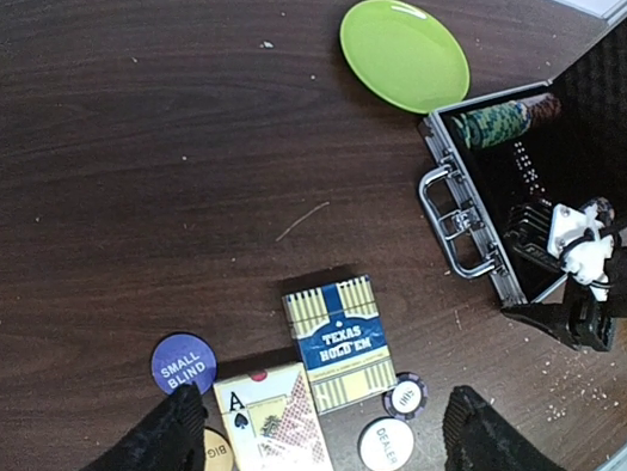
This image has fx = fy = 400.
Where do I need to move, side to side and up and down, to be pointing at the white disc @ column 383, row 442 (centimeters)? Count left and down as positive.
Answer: (-4.8, 20.4)
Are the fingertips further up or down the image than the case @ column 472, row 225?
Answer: down
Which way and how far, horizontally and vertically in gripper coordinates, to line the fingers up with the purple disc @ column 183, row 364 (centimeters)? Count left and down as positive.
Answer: (10.0, 12.5)
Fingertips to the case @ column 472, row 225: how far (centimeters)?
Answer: 28.9
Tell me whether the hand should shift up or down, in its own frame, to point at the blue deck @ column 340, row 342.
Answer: down
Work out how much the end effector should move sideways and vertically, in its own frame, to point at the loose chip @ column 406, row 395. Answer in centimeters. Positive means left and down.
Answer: (-6.7, 18.0)
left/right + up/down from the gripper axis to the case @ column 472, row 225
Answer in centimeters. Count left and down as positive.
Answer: (-13.3, 7.6)
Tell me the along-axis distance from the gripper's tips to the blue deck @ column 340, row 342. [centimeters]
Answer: 14.9
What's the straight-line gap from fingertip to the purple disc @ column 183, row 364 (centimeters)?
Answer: 20.2
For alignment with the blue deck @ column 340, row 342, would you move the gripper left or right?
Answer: right
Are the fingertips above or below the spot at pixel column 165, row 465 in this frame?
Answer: above
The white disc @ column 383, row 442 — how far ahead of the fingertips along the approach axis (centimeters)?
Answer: 11.2
